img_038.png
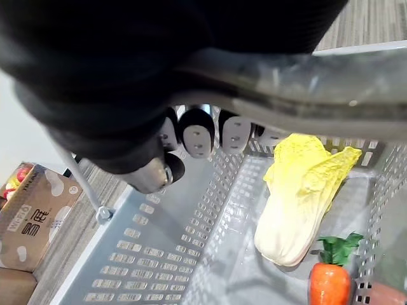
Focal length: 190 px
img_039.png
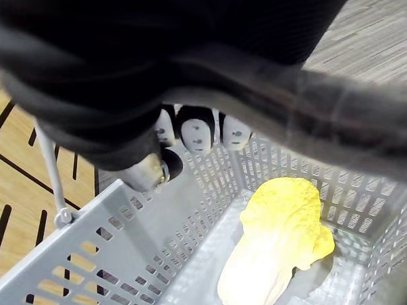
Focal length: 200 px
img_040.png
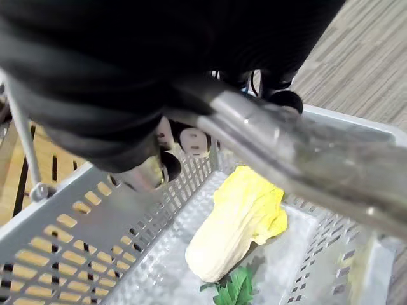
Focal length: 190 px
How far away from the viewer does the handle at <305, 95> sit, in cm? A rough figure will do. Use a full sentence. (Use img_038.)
The camera depth at the handle at <305, 95> is 5 cm.
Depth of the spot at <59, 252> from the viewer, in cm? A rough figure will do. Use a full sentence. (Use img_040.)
The spot at <59, 252> lies at roughly 21 cm from the camera.
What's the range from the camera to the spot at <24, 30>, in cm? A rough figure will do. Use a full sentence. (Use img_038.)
Looking through the camera, the spot at <24, 30> is about 4 cm away.
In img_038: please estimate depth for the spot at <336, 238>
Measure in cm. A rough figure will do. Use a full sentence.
The spot at <336, 238> is at a depth of 26 cm.
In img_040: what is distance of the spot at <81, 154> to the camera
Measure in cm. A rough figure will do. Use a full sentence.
Looking through the camera, the spot at <81, 154> is about 7 cm away.
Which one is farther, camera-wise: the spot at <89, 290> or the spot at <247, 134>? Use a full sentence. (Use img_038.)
Of the spot at <89, 290> and the spot at <247, 134>, the one sitting further away is the spot at <89, 290>.
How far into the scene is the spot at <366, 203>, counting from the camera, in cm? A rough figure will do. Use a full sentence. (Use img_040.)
The photo places the spot at <366, 203> at a depth of 6 cm.
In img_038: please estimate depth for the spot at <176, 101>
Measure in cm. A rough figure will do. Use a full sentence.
The range from the camera to the spot at <176, 101> is 7 cm.
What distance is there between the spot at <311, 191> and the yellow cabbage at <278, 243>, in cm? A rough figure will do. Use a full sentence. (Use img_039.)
The spot at <311, 191> and the yellow cabbage at <278, 243> are 8 cm apart.
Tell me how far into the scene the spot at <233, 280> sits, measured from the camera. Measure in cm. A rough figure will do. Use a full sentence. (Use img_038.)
The distance from the camera to the spot at <233, 280> is 31 cm.
